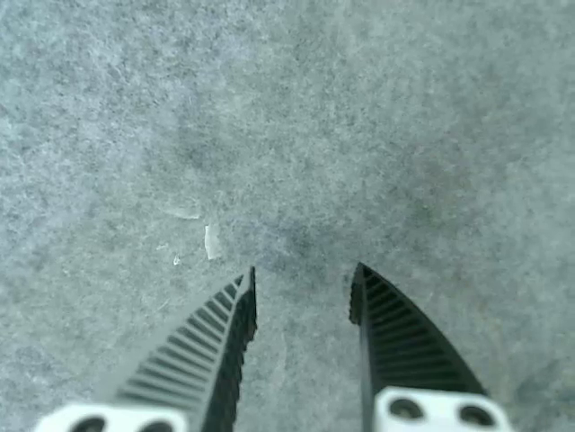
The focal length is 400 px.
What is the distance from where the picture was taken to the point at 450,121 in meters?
0.15

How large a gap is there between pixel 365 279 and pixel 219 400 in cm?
5.6

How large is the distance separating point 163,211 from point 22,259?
0.05 meters

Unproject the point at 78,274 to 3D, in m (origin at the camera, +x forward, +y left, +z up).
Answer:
(0.147, 0.075, -0.020)

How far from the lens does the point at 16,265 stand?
0.475 feet

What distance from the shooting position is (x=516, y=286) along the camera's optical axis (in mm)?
162

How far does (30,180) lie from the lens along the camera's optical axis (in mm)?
139

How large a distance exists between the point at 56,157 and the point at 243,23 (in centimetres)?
7.8

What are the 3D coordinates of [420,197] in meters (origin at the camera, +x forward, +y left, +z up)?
(0.152, -0.050, 0.007)

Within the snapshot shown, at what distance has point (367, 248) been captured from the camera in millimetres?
154

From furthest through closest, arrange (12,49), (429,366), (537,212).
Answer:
(537,212), (12,49), (429,366)

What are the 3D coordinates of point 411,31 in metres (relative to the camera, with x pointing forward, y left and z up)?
(0.140, -0.043, 0.064)

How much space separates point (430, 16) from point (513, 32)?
0.03 metres

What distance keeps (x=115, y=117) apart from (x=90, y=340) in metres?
0.08

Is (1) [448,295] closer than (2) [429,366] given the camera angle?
No

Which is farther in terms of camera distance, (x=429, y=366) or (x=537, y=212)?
(x=537, y=212)

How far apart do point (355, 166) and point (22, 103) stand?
4.52 inches

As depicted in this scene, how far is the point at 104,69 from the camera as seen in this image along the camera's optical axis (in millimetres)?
134

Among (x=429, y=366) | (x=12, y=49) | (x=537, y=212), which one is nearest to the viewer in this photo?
(x=429, y=366)

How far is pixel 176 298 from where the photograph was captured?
151 mm

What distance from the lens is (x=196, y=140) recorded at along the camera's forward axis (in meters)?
0.14

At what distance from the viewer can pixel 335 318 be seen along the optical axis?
0.16 metres

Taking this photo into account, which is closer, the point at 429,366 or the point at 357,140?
the point at 429,366
